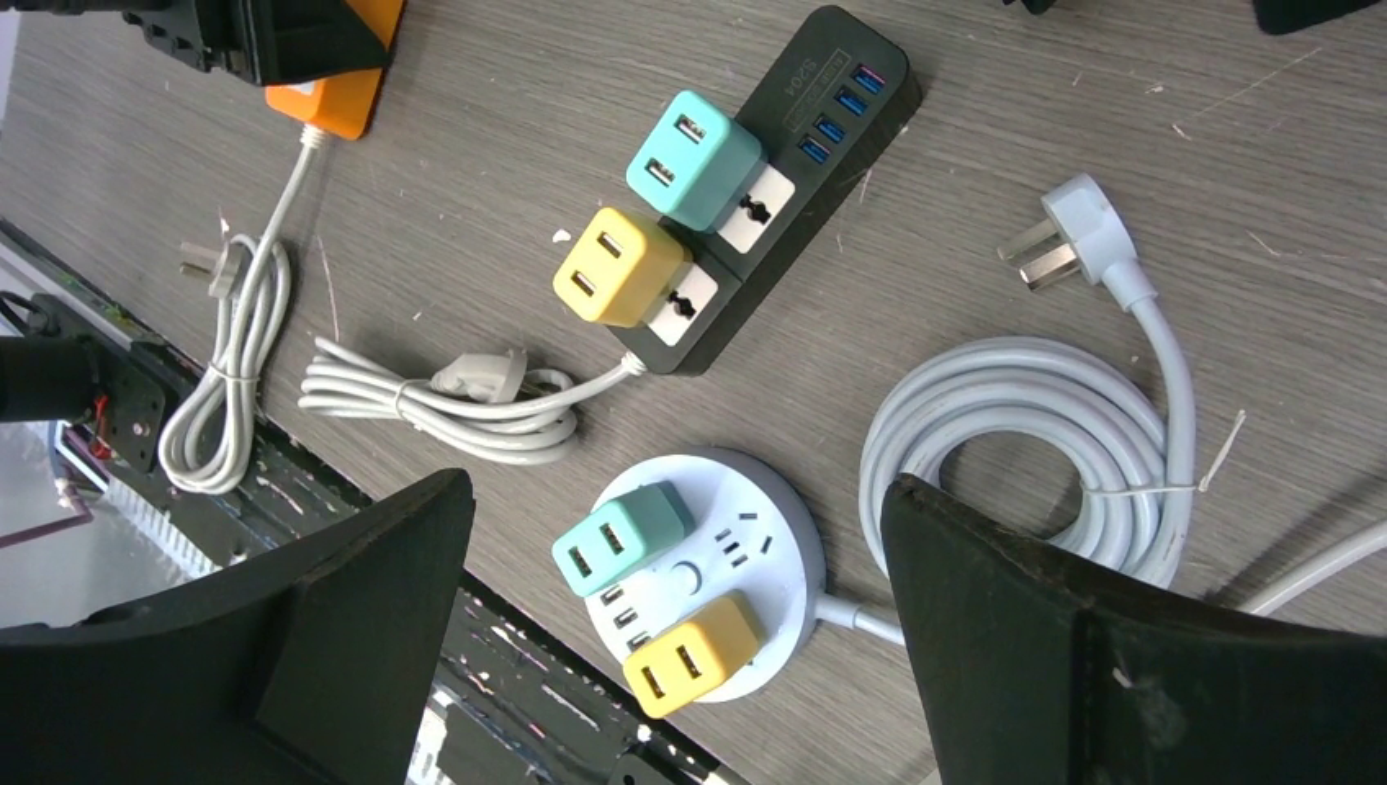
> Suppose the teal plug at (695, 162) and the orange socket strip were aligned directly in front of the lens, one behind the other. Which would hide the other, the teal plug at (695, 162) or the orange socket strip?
the teal plug
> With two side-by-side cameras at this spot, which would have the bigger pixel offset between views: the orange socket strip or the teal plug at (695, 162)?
the teal plug
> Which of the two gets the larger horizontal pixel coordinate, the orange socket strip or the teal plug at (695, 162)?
the teal plug
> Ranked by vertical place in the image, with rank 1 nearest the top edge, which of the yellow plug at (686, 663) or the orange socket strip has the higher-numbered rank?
the yellow plug
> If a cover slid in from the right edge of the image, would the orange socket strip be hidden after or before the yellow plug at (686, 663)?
after
